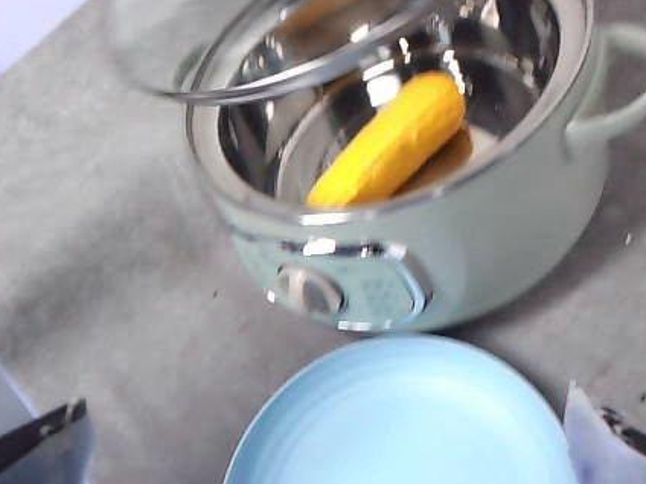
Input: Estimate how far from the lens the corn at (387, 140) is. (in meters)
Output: Depth: 0.428 m.
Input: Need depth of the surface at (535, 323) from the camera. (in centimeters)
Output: About 41.5 cm from the camera.
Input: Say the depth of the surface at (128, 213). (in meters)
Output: That's 0.608 m.
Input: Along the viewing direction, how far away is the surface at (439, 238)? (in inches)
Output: Close to 13.5 in.
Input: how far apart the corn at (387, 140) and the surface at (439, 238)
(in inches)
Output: That's roughly 4.1 in.
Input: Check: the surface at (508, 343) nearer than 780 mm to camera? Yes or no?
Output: Yes
